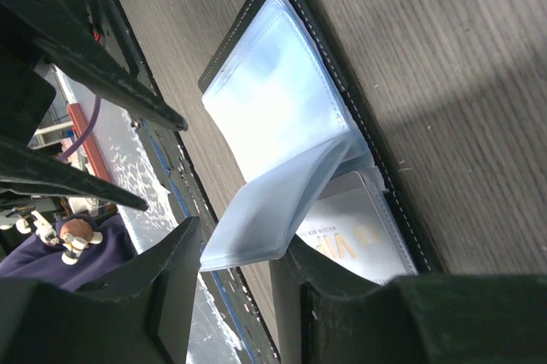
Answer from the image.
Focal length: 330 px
<question>What is the current distance between the fingertips and the white credit card at (359, 237)? I need it in cm.</question>
<answer>5.5</answer>
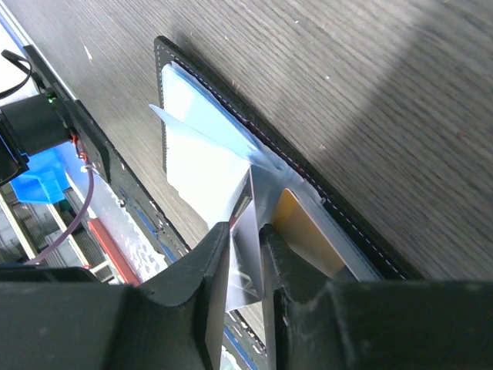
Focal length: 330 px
<question>What is the current distance between the fingertips and the grey card at (249, 245)? I need it in cm.</question>
<answer>1.2</answer>
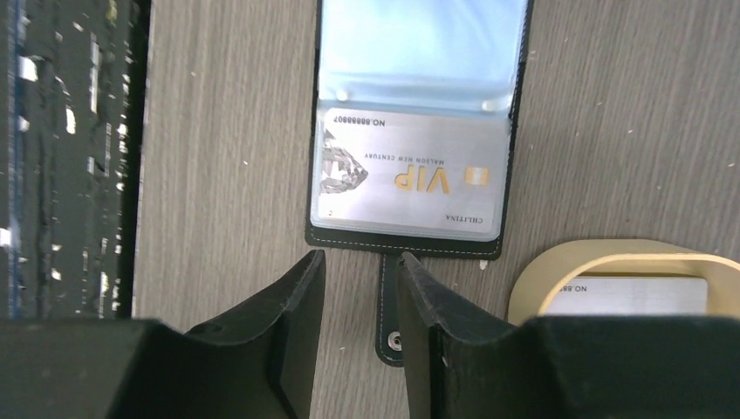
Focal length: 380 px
<question>What is the current distance between the fingertips and the beige tray at (533, 288)? I need it in cm.</question>
<answer>8.5</answer>
